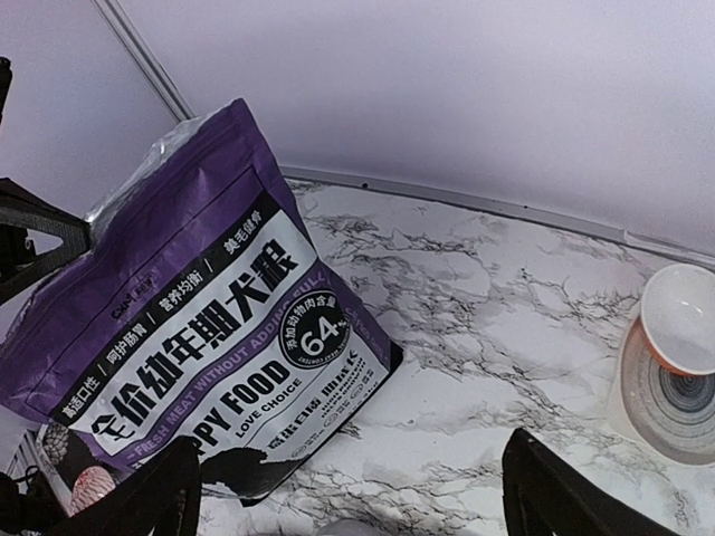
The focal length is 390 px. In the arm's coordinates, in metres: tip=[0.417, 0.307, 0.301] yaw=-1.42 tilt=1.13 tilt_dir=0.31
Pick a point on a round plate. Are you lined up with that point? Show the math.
Round plate: pixel (668, 407)
Going straight down, the gripper lands at: (449, 493)
Error right in the picture ≈ 0.233 m
Error up in the picture ≈ 0.032 m
Picture right, in the arm's axes = (cos(yaw), sin(yaw)) = (cos(-1.42), sin(-1.42)) = (0.150, -0.989)
Picture up, in the arm's axes = (-sin(yaw), cos(yaw)) = (0.989, 0.150)
Move = error right × picture right + error up × picture up = 0.233 × (0.150, -0.989) + 0.032 × (0.989, 0.150) = (0.067, -0.226) m
Target = tip + move = (0.417, 0.307) + (0.067, -0.226) = (0.484, 0.081) m
Length of the move = √(0.067² + (-0.226)²) = 0.236 m
Lined up (within 0.02 m)? 0.236 ≥ 0.02, so no
